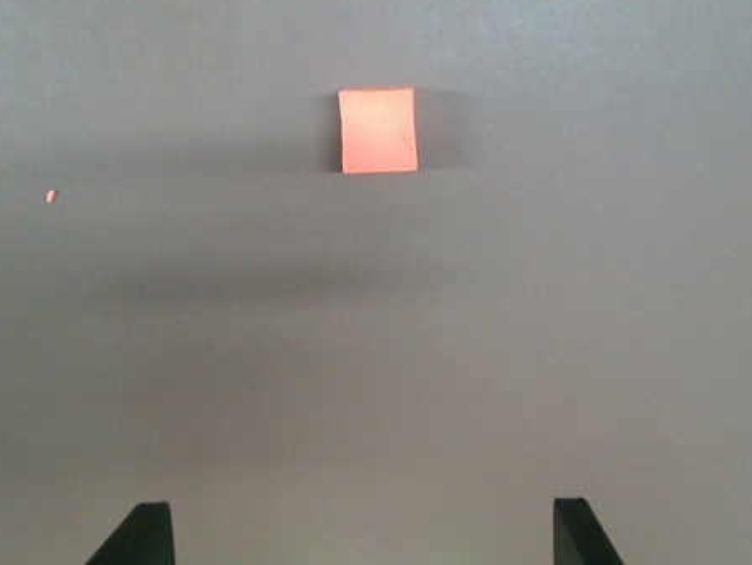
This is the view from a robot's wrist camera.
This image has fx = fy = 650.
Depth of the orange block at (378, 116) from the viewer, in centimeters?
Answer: Around 50.4 centimeters.
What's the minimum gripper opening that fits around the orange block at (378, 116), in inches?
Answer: About 2.2 inches across.
